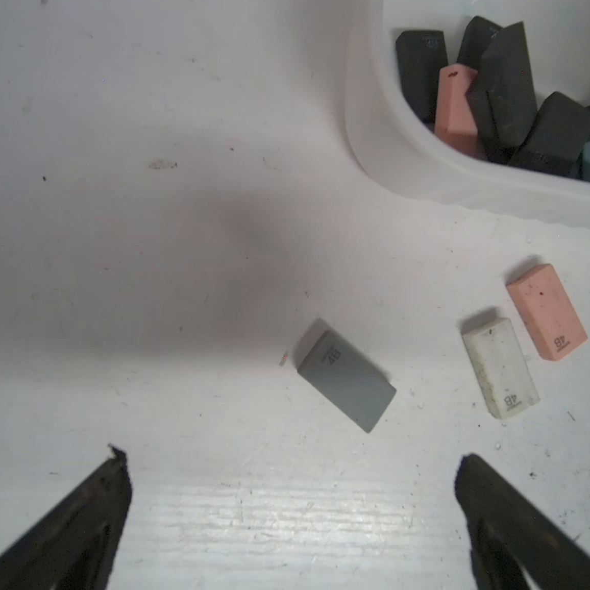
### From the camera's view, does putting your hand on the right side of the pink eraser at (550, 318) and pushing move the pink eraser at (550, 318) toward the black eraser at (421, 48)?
yes

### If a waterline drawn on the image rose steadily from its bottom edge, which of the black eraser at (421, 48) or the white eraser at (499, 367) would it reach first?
the white eraser

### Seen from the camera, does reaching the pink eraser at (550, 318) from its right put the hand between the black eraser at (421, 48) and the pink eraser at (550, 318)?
no

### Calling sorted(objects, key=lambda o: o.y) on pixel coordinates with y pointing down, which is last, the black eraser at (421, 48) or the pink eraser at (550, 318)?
the pink eraser

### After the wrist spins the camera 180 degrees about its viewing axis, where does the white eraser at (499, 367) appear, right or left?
left

